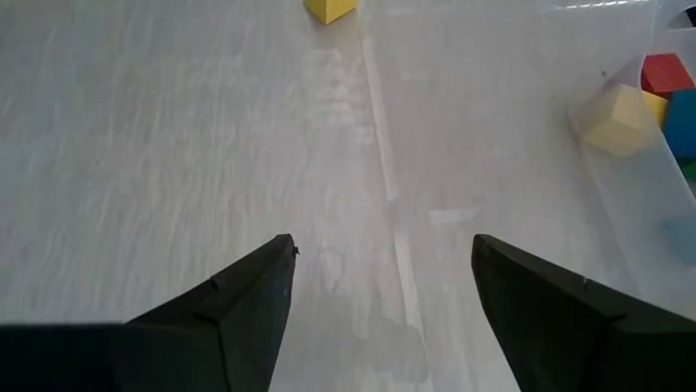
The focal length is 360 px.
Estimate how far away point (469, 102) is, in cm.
25.6
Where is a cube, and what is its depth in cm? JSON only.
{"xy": [666, 77], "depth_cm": 22.7}
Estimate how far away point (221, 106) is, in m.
0.241
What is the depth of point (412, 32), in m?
0.274
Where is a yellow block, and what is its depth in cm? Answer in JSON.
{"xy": [620, 126], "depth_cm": 21.8}
